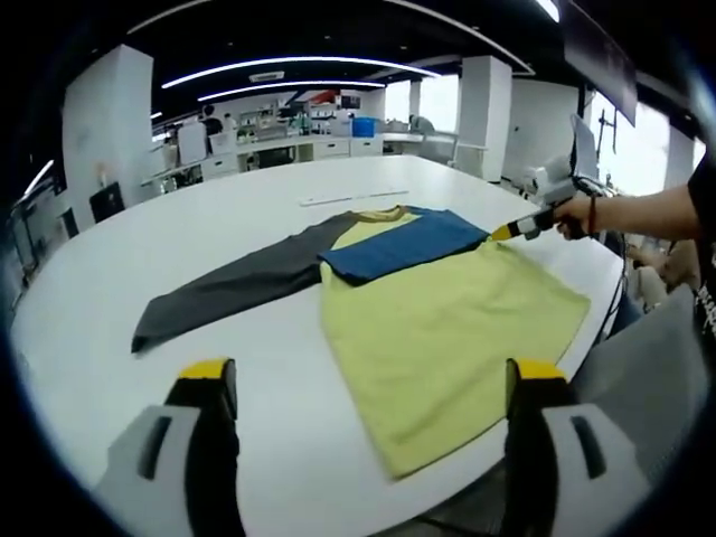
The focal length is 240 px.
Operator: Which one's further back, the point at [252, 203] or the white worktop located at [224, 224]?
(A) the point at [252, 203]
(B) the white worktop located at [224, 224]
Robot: A
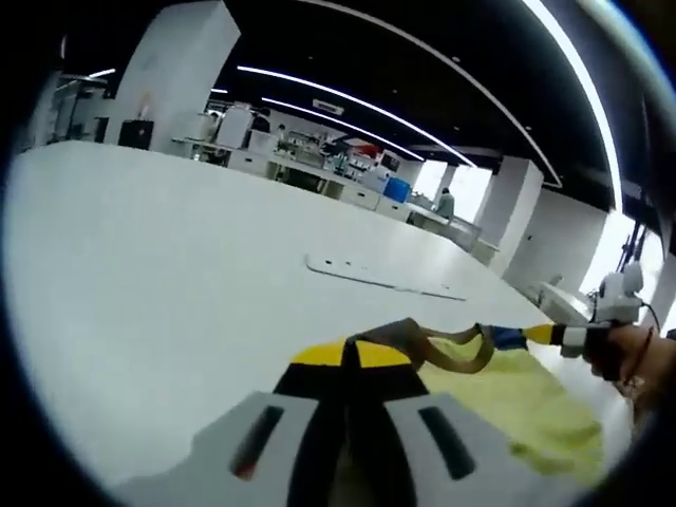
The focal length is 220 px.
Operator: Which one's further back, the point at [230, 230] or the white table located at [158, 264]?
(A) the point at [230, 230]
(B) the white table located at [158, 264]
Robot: A
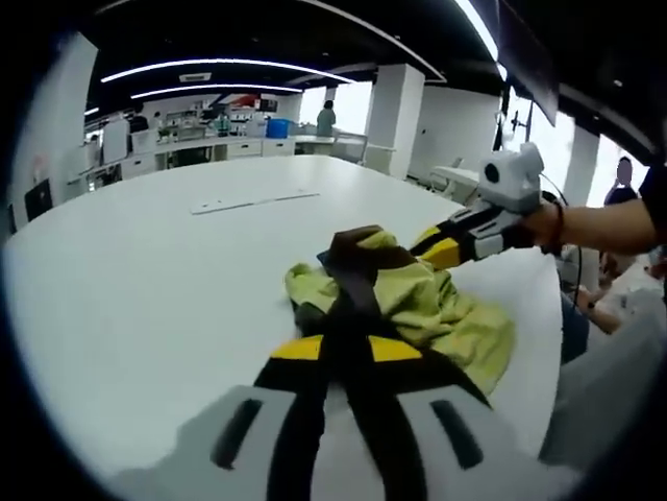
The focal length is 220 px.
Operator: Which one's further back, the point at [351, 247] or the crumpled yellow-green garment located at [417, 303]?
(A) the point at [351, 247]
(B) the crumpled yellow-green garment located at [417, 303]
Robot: A
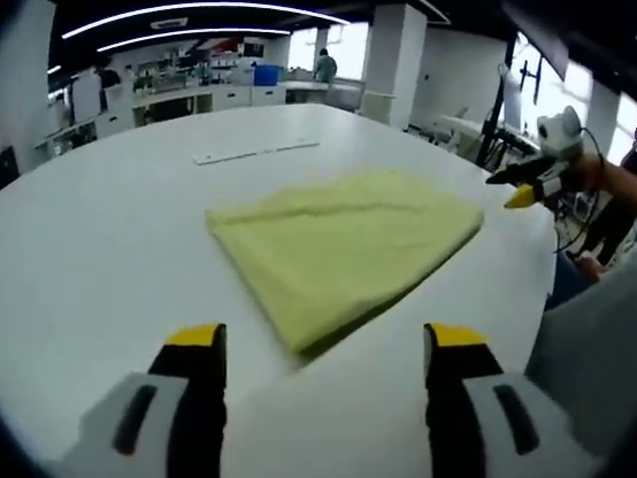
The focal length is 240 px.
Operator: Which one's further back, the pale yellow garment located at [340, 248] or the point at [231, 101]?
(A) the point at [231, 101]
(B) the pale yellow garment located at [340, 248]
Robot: A
